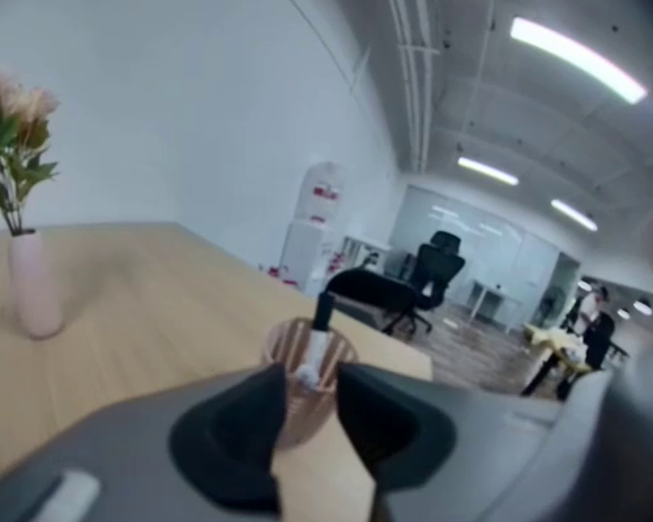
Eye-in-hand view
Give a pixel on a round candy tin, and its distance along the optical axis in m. I can't see the round candy tin here.
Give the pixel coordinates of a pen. (320,316)
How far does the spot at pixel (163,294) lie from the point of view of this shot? It's about 0.274 m away.
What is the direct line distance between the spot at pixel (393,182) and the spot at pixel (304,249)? roughly 3.540 m
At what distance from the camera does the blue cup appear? I'd need a view that shows the blue cup, and this one doesn't.
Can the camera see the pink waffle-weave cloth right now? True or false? False.
